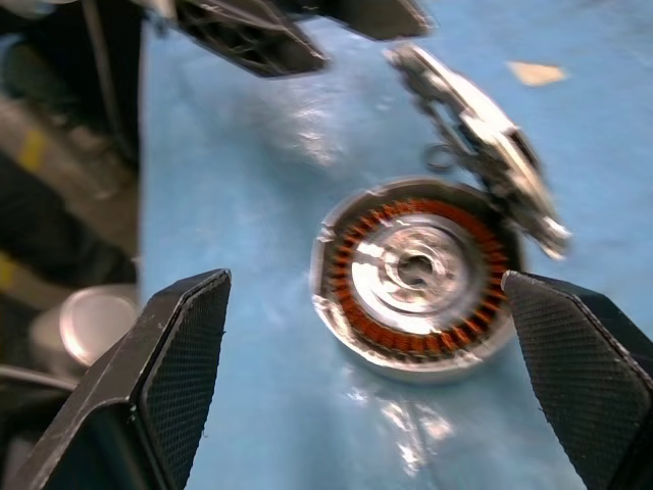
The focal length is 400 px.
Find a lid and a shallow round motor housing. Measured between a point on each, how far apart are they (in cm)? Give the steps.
Lid: pixel (474, 127), depth ≈ 14.0 cm
Shallow round motor housing: pixel (413, 254), depth ≈ 18.0 cm
Difference in the image plane ≈ 4.7 cm
Depth difference = 18.0 − 14.0 = 4.0 cm
Distance = √(difference in the image plane² + depth difference²) = √(4.7² + 4.0²) = 6.2 cm
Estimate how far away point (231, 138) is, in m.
0.29
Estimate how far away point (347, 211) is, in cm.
19.1
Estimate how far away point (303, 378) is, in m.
0.18
